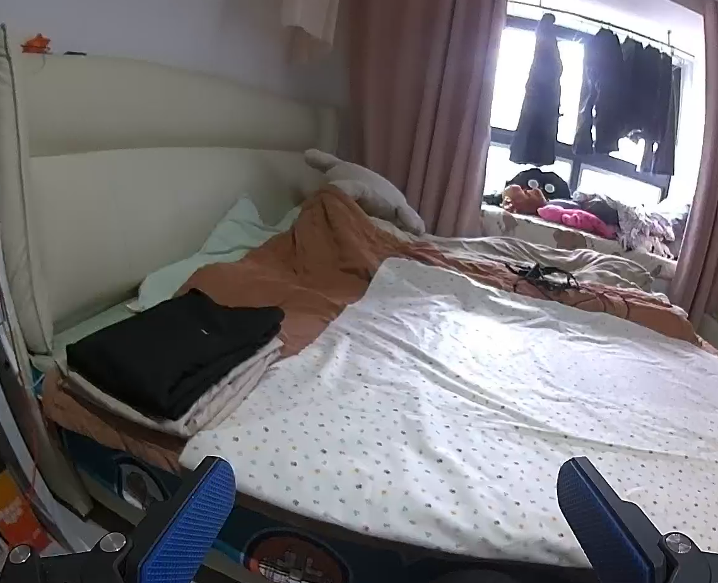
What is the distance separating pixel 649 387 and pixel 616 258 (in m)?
0.89

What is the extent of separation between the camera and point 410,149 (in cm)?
187.6

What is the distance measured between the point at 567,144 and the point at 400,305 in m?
2.15

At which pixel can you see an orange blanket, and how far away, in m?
(321, 272), 1.134 m

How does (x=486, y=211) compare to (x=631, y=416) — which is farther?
(x=486, y=211)

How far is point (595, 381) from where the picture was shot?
2.271 feet

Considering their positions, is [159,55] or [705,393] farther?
[159,55]

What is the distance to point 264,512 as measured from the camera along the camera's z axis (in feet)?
1.23

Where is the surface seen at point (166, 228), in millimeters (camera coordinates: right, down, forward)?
(-524, -186, 968)

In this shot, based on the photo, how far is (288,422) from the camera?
472mm

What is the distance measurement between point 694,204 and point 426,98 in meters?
1.49

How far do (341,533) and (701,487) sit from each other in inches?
21.53

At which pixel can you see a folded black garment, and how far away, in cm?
(172,344), 52.0 cm

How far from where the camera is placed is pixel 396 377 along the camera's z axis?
630mm

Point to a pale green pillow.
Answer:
(200, 260)

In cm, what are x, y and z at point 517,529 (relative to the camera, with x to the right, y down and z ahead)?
(16.6, 24.8, 33.0)

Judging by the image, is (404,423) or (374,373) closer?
(404,423)

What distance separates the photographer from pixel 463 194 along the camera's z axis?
1863mm

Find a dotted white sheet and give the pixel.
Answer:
(473,394)

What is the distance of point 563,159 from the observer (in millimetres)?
2448

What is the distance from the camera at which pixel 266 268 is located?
1.04 metres
